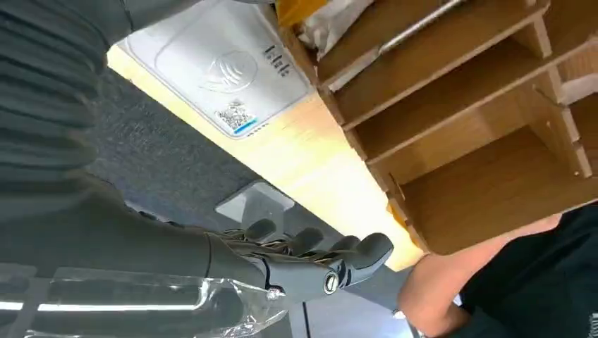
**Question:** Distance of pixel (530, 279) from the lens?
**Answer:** Estimated at 571 mm.

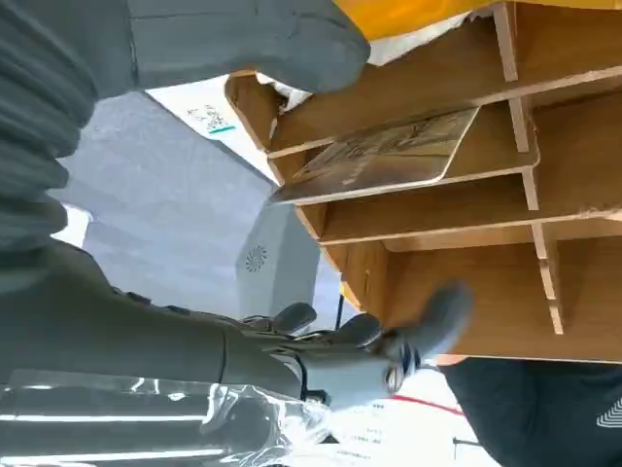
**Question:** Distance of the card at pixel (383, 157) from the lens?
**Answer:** Estimated at 121 mm.

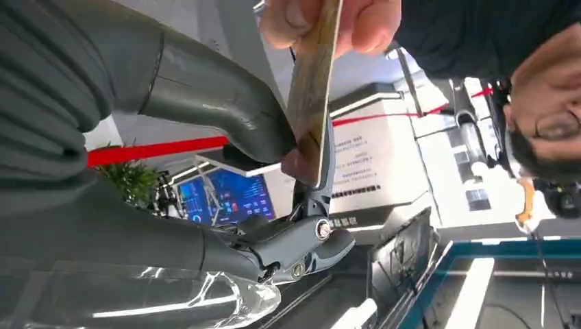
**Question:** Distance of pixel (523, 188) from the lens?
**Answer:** Estimated at 1512 mm.

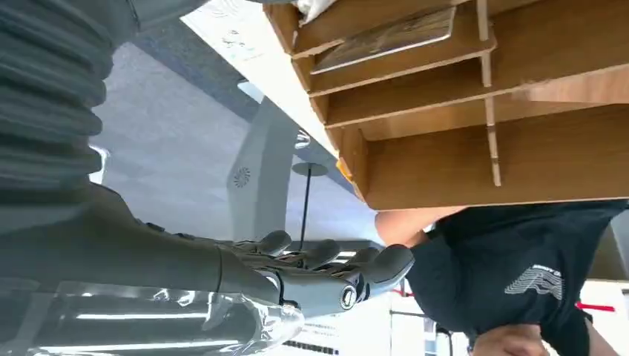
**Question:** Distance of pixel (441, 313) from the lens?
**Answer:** Estimated at 688 mm.

